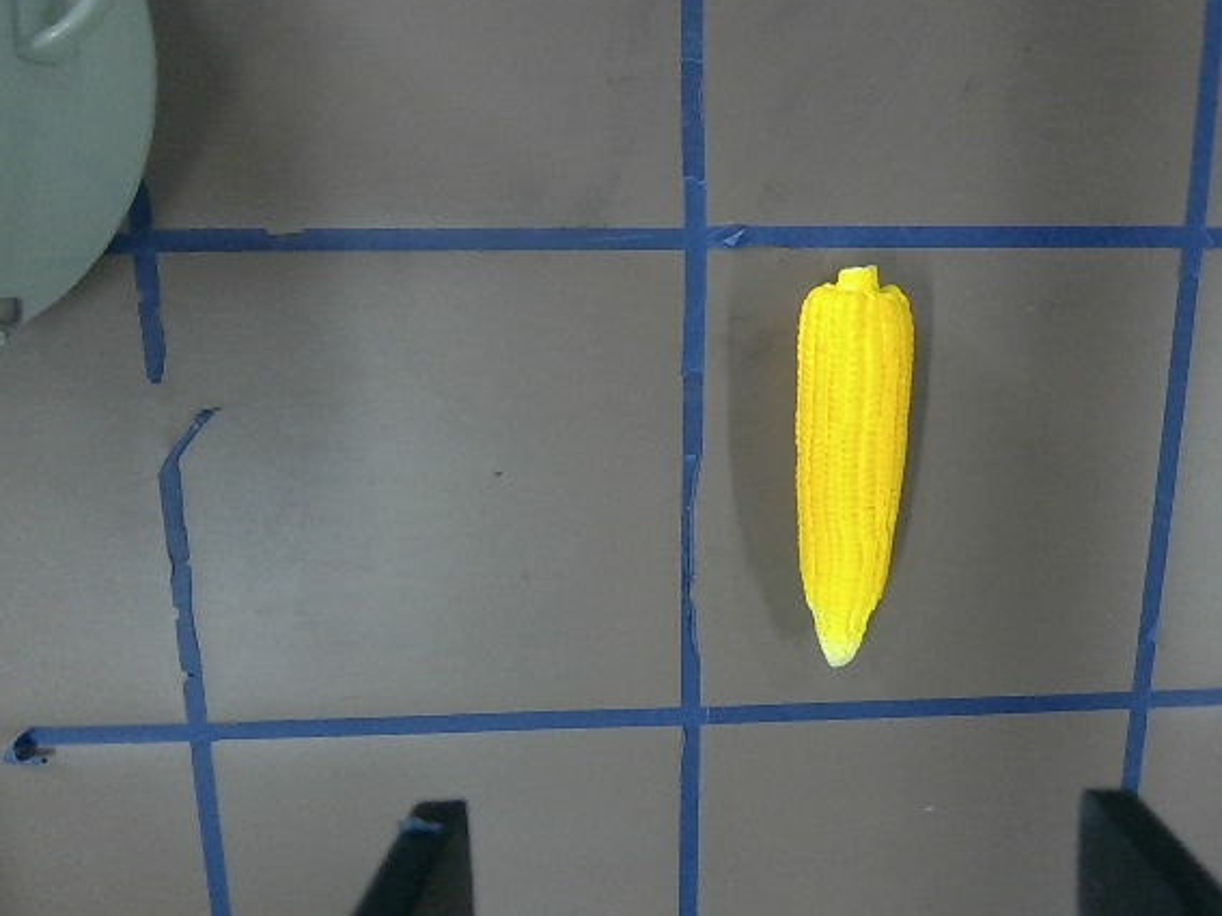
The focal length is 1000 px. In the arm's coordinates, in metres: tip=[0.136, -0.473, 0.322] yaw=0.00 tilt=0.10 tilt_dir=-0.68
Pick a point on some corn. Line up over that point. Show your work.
Corn: pixel (854, 348)
Going straight down, the gripper lands at: (673, 469)
Error right in the picture ≈ 0.076 m
Error up in the picture ≈ 0.059 m
Picture right, in the arm's axes = (cos(yaw), sin(yaw)) = (cos(0.00), sin(0.00)) = (1.000, 0.000)
Picture up, in the arm's axes = (-sin(yaw), cos(yaw)) = (0.000, 1.000)
Move = error right · picture right + error up · picture up = 0.076 · (1.000, 0.000) + 0.059 · (0.000, 1.000) = (0.076, 0.059) m
Target = tip + move = (0.136, -0.473) + (0.076, 0.059) = (0.212, -0.414) m
Distance to move = √(0.076² + 0.059²) = 0.096 m
Lined up to begin with (within 0.02 m)? 0.096 ≥ 0.02, so no
